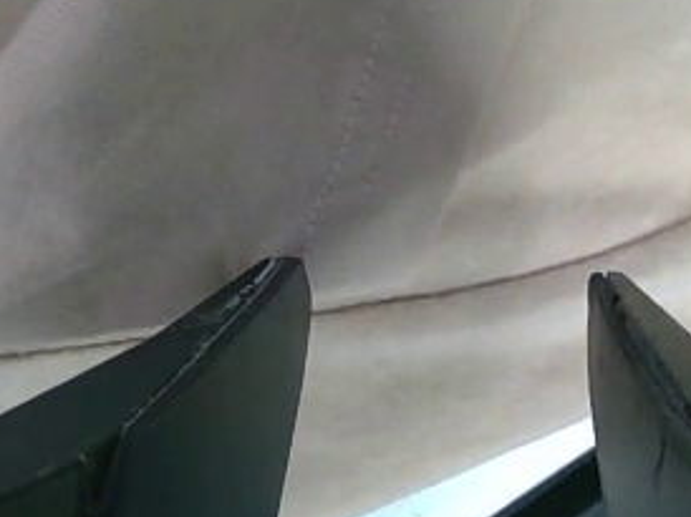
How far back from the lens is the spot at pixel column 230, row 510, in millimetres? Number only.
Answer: 114
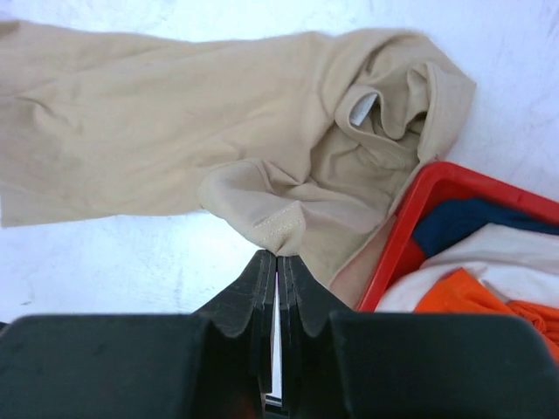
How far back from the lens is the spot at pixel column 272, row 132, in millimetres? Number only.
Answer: 367
